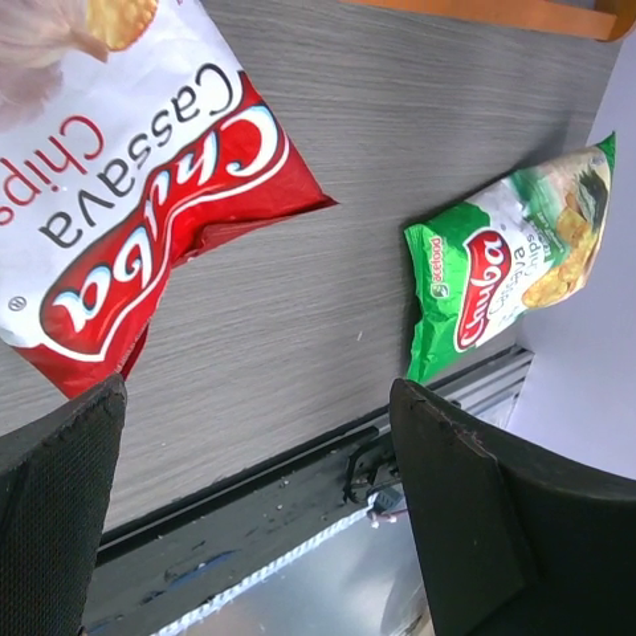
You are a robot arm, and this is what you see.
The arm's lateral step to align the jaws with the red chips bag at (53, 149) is 6 cm to the left.
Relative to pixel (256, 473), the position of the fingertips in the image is higher.
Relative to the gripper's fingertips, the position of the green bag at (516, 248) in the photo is higher.
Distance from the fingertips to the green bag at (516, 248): 39 cm.
